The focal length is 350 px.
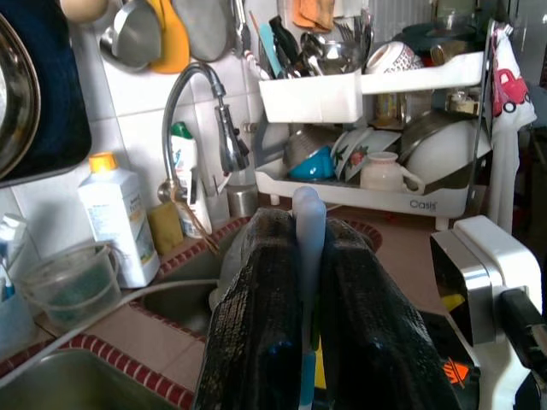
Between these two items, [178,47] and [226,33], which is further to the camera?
[226,33]

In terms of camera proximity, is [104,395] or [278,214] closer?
[278,214]

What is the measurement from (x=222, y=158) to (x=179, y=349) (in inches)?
12.38

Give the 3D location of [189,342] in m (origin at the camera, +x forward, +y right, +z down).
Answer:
(0.451, -0.114, 0.184)

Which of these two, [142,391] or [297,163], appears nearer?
[142,391]

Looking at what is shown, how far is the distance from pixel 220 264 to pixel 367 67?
512mm

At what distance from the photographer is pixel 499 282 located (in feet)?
0.406

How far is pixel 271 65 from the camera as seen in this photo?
0.696m

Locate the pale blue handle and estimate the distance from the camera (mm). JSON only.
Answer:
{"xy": [308, 221], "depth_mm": 82}

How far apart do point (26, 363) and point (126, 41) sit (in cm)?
48.2

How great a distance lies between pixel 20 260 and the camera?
50.8 cm

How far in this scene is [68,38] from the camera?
1.588 feet

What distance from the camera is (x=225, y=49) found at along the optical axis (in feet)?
2.625

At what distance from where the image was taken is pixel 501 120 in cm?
58.9

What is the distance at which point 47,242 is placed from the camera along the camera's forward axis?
537 millimetres

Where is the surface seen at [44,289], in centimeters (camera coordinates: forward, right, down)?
(45.2, -30.6, 11.4)

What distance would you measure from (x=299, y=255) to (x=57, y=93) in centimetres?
52.8

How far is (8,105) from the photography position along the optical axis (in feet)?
1.301
